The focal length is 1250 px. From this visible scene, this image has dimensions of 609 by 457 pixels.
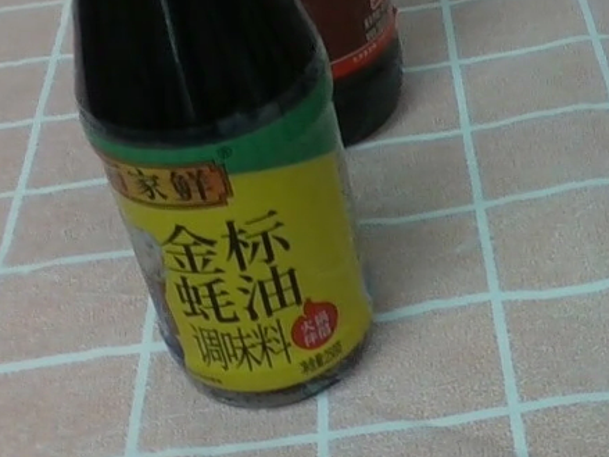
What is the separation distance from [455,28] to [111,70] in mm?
209

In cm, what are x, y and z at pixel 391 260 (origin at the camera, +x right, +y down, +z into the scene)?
(2.5, 0.9, 36.0)

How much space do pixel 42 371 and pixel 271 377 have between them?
0.073m

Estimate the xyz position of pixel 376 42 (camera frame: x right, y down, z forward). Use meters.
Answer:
(0.022, -0.058, 0.390)

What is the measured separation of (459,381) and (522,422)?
0.071 ft

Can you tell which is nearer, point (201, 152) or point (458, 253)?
point (201, 152)

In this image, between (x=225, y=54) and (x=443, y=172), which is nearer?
(x=225, y=54)

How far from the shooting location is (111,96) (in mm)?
267

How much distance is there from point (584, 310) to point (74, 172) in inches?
7.03

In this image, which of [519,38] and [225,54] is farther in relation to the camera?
[519,38]

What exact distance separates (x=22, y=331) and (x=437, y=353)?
120 mm

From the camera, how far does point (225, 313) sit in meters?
0.300

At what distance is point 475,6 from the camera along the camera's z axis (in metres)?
0.455

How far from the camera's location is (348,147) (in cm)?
40.4

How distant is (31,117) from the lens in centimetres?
44.9

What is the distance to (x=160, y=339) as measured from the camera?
35.3 cm

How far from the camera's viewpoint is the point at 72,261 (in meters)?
0.385

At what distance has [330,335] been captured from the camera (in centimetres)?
31.4

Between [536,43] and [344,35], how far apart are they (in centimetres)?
8.7

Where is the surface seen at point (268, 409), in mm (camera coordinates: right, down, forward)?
(-9, 47, 325)

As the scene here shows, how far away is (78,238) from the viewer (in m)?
0.393
